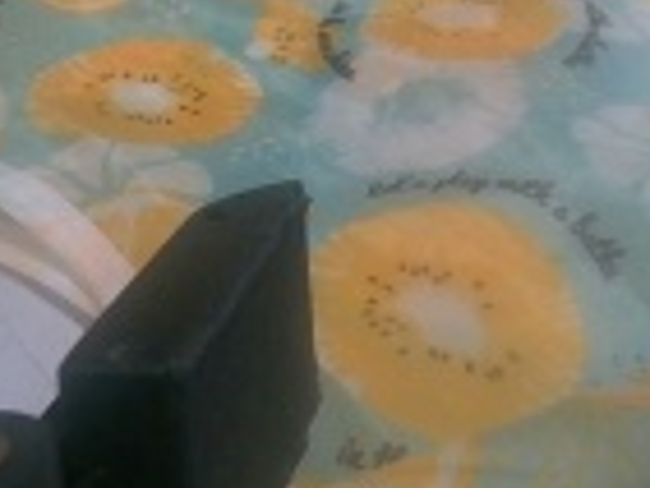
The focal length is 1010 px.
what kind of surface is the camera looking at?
It's a blue-green surface printed with yellow-orange fruit slices, probably a cloth.

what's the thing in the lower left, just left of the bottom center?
A black, blocky object, maybe a gripper finger

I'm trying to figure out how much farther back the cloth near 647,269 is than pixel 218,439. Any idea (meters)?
0.095 meters

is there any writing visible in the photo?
Yes, cursive lettering

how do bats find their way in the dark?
Many bats use echolocation, making high-pitched calls and listening for the echoes.

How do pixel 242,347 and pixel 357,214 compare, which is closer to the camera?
pixel 242,347

